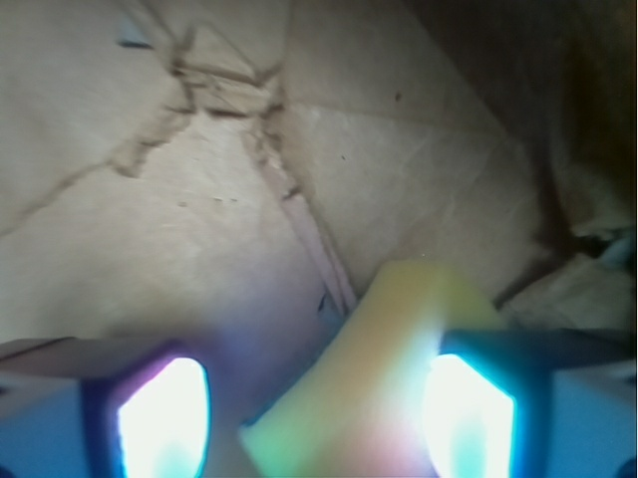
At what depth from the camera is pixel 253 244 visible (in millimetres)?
75

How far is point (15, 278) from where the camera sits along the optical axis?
0.071 metres

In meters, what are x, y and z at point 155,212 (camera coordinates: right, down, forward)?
(-0.033, -0.007, 0.073)

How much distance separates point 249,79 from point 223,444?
0.085 meters

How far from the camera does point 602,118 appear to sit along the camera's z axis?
0.062 meters

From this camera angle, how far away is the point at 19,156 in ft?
0.230

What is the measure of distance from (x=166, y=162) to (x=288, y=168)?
0.090 feet

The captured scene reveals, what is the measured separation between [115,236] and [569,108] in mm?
104

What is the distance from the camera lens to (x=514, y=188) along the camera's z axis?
77mm

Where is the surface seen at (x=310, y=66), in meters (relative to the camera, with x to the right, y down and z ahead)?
(0.002, -0.041, 0.074)

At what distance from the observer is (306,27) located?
73 mm

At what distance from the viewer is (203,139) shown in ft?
0.241

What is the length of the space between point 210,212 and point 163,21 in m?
0.045

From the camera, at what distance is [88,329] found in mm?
72
